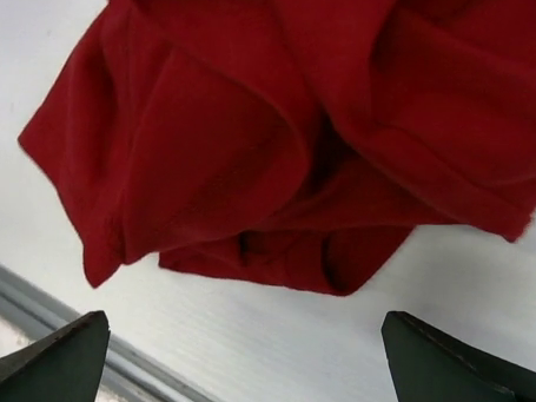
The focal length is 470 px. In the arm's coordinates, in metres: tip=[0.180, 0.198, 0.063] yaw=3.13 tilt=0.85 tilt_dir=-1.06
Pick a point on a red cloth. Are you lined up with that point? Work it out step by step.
Red cloth: at (253, 120)
Where the gripper would land if it went straight down: (314, 287)
Error right in the picture ≈ 0.001 m
Error up in the picture ≈ 0.064 m
Picture right, in the arm's axes = (cos(yaw), sin(yaw)) = (cos(3.13), sin(3.13)) = (-1.000, 0.012)
Picture up, in the arm's axes = (-sin(yaw), cos(yaw)) = (-0.012, -1.000)
Move = error right × picture right + error up × picture up = 0.001 × (-1.000, 0.012) + 0.064 × (-0.012, -1.000) = (-0.002, -0.064) m
Target = tip + move = (0.180, 0.198) + (-0.002, -0.064) = (0.178, 0.134) m
Length of the move = √((-0.002)² + (-0.064)²) = 0.064 m
Lined up (within 0.02 m)? 0.064 ≥ 0.02, so no
